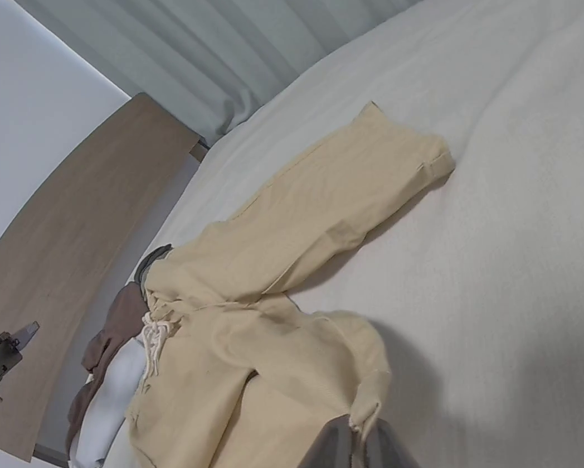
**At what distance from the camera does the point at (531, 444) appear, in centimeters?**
It's about 6.6 centimeters away.

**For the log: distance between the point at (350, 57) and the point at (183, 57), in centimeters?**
Just about 81.7 centimeters.

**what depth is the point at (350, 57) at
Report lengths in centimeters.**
The depth is 74.6 centimeters.

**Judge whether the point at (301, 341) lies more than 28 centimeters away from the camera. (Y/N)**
N.

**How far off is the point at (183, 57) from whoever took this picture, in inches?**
46.3 inches or so.

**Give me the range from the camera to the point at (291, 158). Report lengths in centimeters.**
The camera is 47.5 centimeters from the point at (291, 158).

